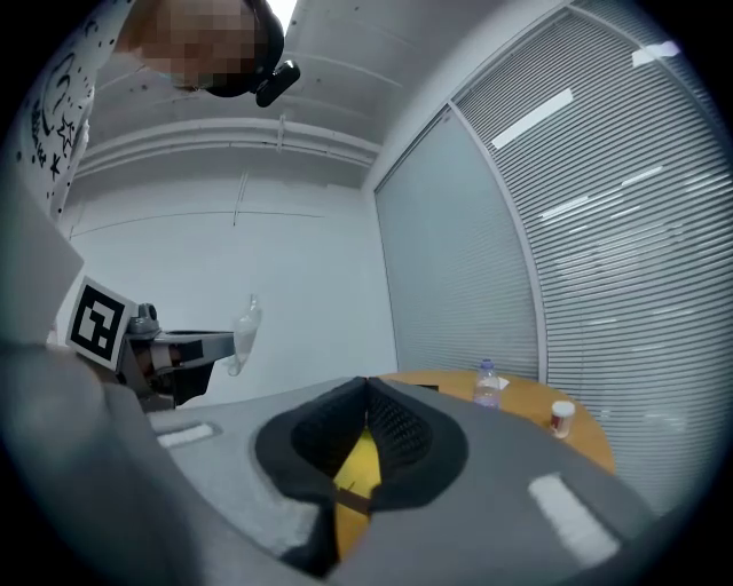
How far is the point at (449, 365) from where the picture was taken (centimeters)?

99.2 centimeters

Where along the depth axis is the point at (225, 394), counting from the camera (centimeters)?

102.6 centimeters

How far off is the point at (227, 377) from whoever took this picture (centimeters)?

107.0 centimeters

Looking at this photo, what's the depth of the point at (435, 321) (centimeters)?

111.0 centimeters

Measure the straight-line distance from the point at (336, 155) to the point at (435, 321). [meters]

1.948 meters

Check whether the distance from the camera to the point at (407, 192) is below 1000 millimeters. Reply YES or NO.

NO

